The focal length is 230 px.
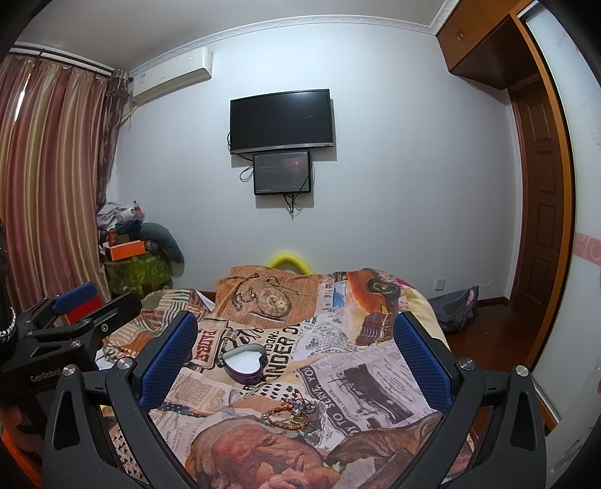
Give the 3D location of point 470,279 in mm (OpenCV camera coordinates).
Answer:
(1513, 259, 1537)

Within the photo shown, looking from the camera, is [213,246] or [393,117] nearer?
[393,117]

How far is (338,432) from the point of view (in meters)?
0.241

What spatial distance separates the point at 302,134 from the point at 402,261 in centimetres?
116.2

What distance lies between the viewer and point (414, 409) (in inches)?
11.08

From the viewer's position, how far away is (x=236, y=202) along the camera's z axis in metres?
1.679

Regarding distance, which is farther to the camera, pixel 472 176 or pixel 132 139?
pixel 132 139

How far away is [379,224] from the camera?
1.568m

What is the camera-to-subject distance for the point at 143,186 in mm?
1765

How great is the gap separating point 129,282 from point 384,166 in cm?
207.5

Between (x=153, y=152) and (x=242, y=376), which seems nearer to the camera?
(x=242, y=376)

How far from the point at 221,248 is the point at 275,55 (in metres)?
1.647

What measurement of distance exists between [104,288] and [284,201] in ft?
5.382

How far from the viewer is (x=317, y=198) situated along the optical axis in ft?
5.220

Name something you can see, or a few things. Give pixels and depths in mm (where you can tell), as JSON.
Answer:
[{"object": "dark television", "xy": [282, 120], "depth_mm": 1435}, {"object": "box", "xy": [245, 364], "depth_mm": 452}, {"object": "smaller screen", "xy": [283, 173], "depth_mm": 1513}, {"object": "jewelry", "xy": [292, 413], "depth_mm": 299}, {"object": "striped curtain", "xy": [49, 181]}]

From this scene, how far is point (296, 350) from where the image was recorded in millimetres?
515

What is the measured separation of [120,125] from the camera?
1659mm

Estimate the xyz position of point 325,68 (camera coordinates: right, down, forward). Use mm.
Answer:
(249, -1363, 1353)
